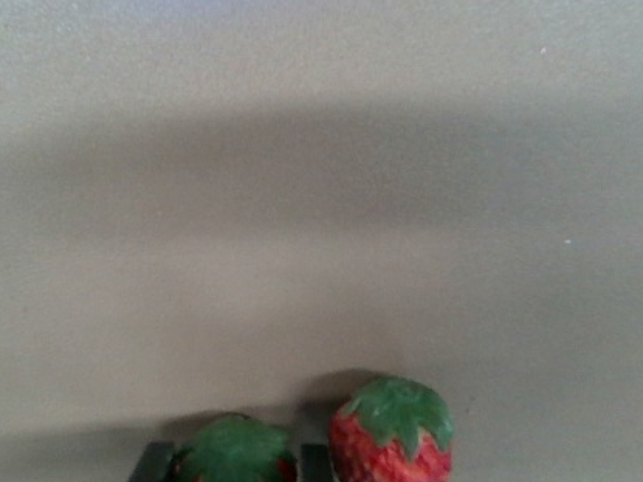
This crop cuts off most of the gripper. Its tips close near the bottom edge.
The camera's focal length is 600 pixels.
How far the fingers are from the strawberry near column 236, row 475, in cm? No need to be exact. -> Roughly 2 centimetres.
